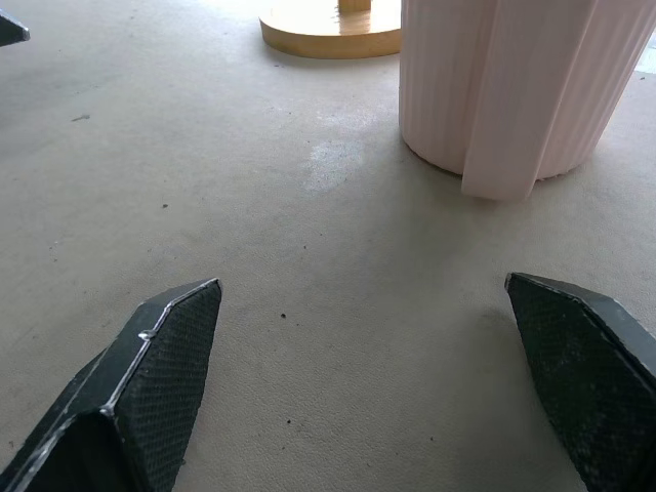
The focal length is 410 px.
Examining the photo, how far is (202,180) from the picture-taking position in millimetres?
158

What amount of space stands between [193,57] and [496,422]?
262 millimetres

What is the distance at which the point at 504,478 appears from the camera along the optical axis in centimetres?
7.8

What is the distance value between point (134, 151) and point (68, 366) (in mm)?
108

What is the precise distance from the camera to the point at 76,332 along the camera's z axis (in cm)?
10.9

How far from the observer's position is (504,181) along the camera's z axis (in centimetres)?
12.4

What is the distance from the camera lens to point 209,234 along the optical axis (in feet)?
0.444

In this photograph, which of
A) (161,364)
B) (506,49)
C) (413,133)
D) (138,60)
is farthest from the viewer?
(138,60)

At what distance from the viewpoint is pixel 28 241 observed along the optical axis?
0.138m

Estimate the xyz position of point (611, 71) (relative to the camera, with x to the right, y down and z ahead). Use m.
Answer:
(0.082, -0.049, 0.112)

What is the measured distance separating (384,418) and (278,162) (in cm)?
10.8

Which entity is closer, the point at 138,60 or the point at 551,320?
the point at 551,320

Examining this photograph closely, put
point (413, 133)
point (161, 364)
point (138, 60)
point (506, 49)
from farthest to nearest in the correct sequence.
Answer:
point (138, 60) > point (413, 133) > point (506, 49) > point (161, 364)

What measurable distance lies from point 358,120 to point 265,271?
94mm

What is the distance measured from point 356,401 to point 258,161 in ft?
0.350

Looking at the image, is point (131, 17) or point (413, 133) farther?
point (131, 17)

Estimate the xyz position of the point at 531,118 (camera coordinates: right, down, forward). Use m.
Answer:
(0.056, -0.034, 0.107)

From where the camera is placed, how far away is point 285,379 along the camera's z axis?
9.6cm

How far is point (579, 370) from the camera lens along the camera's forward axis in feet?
0.232

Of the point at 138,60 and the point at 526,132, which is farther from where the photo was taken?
the point at 138,60

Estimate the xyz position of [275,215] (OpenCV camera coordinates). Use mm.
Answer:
(-16, -10, 139)

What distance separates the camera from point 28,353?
10.5 cm

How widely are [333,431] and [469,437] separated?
1.13 inches
